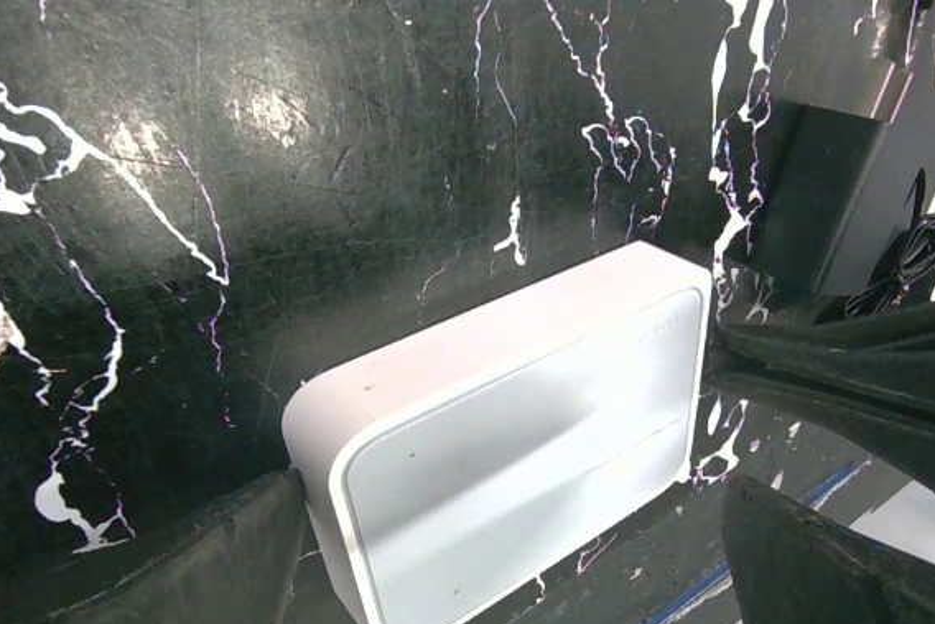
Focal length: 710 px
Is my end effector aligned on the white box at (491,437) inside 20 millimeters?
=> yes
